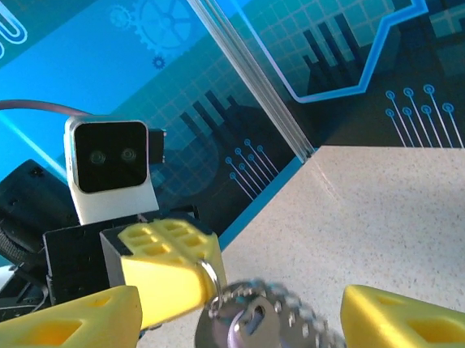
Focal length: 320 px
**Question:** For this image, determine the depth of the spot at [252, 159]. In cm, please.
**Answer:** Somewhere near 87.8 cm.

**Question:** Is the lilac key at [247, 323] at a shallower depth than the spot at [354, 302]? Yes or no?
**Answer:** no

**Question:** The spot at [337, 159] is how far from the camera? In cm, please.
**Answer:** It's roughly 76.7 cm from the lens.

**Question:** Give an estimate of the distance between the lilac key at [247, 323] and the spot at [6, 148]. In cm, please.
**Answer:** The distance is about 70.6 cm.

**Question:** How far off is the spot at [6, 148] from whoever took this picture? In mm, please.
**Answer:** 639 mm.

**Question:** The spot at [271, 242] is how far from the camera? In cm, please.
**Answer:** Close to 67.5 cm.

